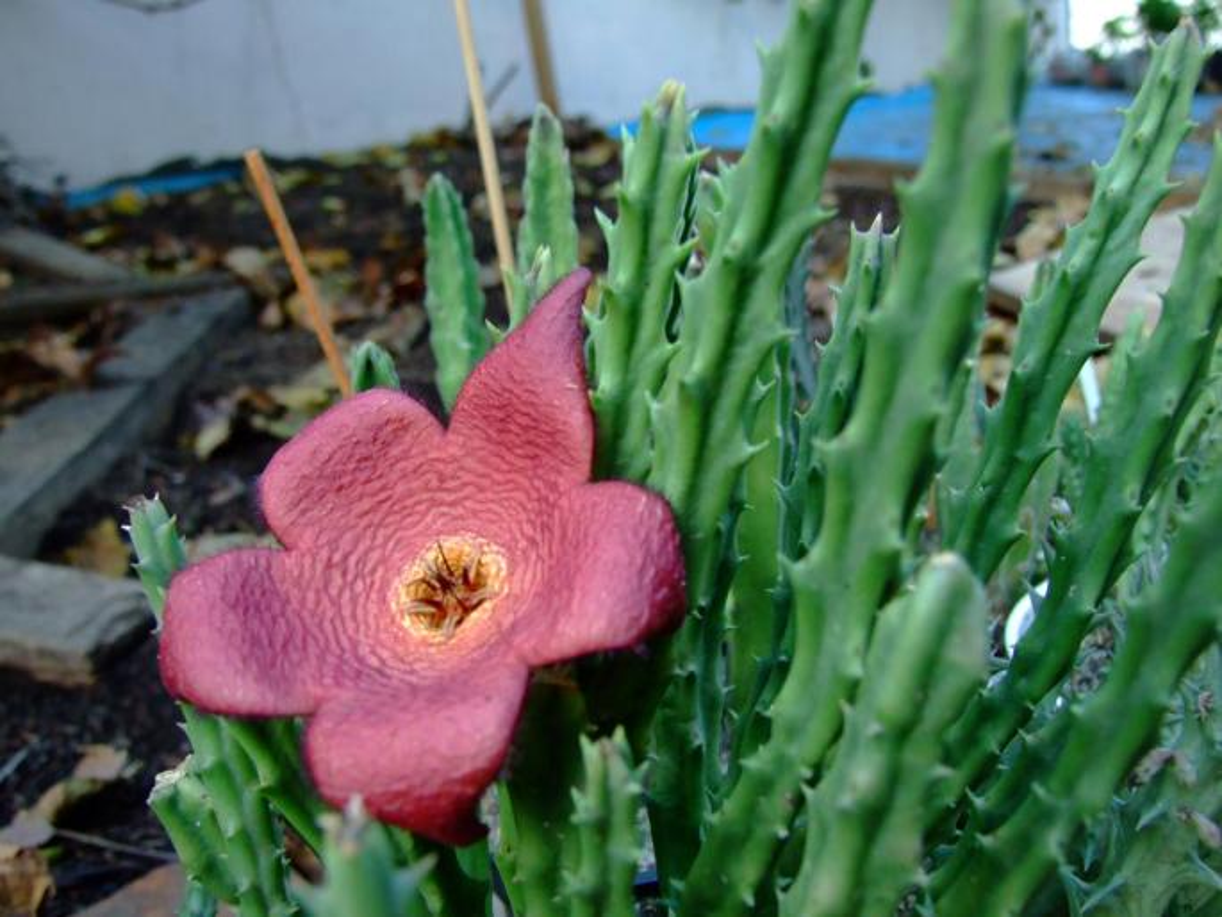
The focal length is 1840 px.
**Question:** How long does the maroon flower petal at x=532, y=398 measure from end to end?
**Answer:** About 0.031 m.

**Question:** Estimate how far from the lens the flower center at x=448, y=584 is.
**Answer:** About 0.253 m.

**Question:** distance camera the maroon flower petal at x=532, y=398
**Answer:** About 0.258 m.

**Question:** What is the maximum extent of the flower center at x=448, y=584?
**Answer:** About 0.016 m.

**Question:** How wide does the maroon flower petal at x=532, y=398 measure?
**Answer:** About 0.019 m.

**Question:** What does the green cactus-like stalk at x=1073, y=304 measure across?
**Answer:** About 0.010 m.

